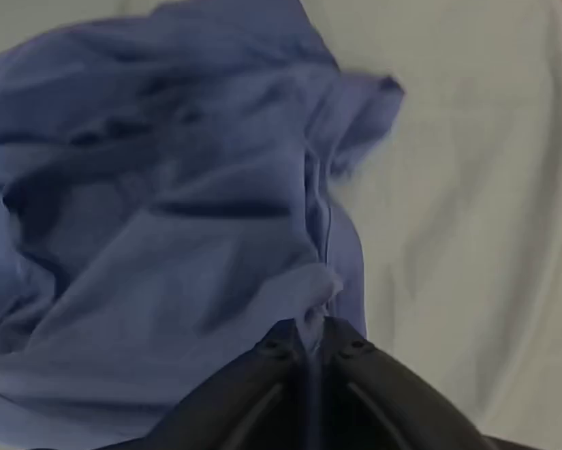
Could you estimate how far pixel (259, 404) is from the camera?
Roughly 0.076m from the viewpoint.
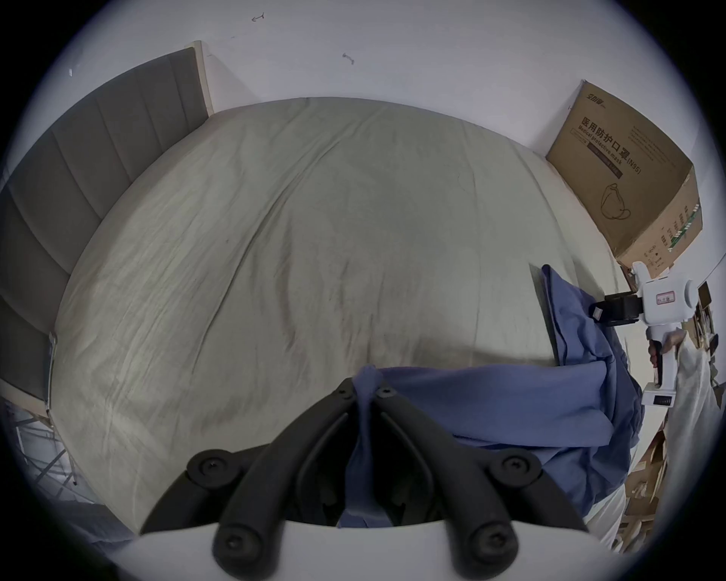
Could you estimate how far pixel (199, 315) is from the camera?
Roughly 0.174m from the viewpoint.
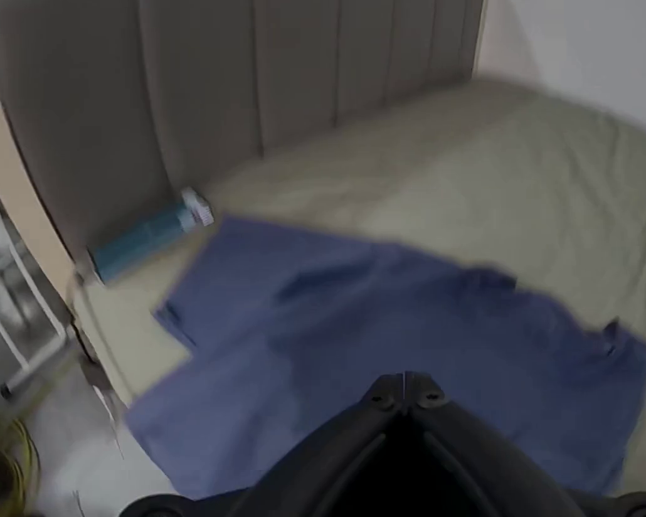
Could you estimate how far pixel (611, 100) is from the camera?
Roughly 0.706m from the viewpoint.
